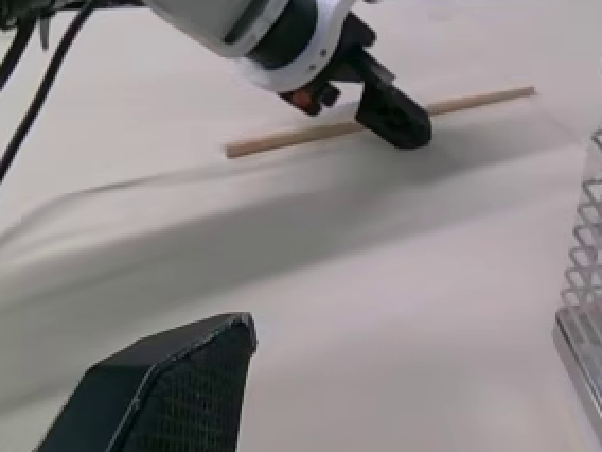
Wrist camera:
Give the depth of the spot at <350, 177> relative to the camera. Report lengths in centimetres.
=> 49.1 cm
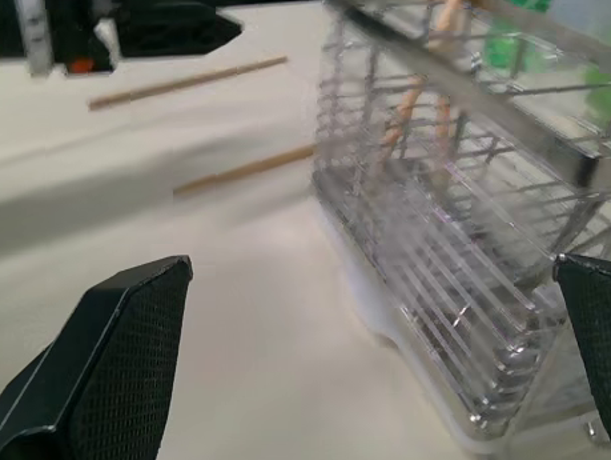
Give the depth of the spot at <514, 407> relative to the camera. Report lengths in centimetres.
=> 21.0 cm
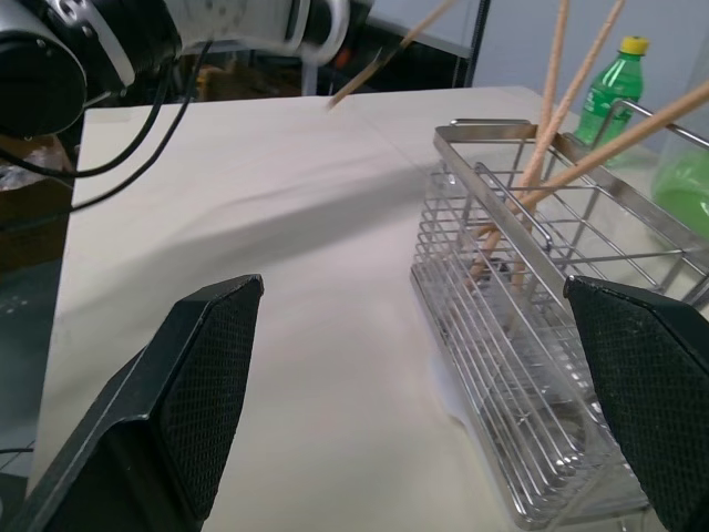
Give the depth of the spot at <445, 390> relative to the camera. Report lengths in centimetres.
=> 28.8 cm
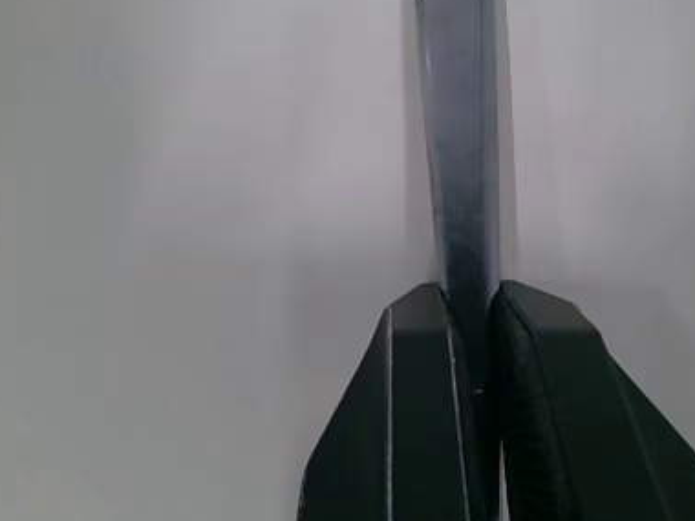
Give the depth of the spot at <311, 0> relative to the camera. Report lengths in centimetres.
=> 11.2 cm
